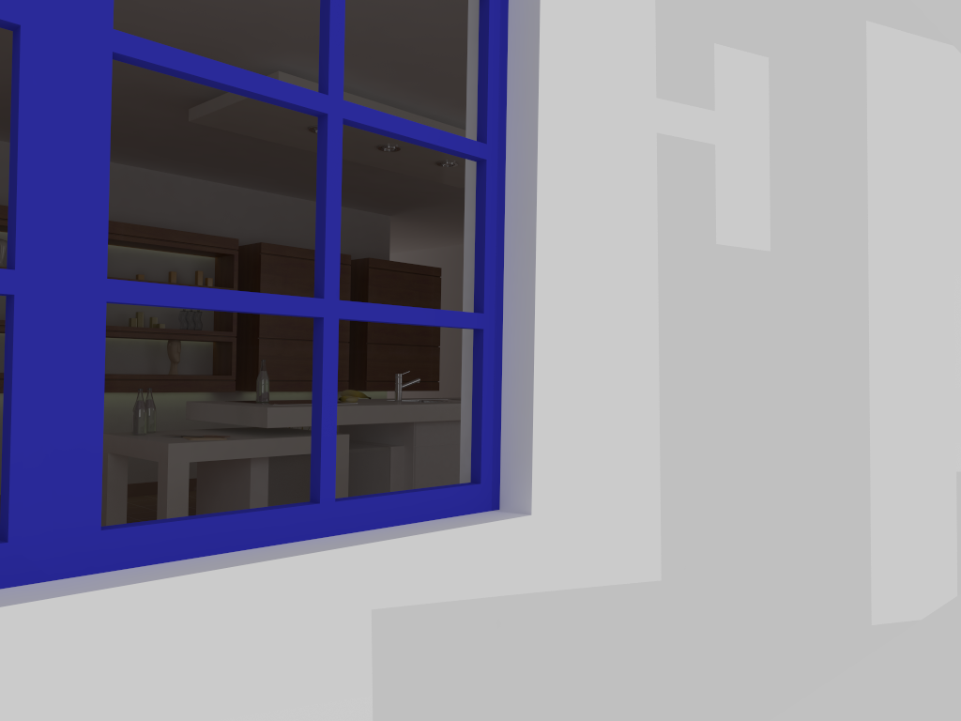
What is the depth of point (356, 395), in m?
4.894
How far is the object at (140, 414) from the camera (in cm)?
415.1
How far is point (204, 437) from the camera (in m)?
4.026
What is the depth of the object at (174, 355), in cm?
630.8
